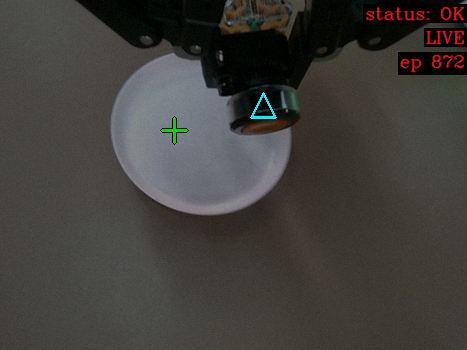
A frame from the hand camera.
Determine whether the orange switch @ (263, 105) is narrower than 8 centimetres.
Yep

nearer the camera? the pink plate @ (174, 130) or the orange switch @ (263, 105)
The orange switch

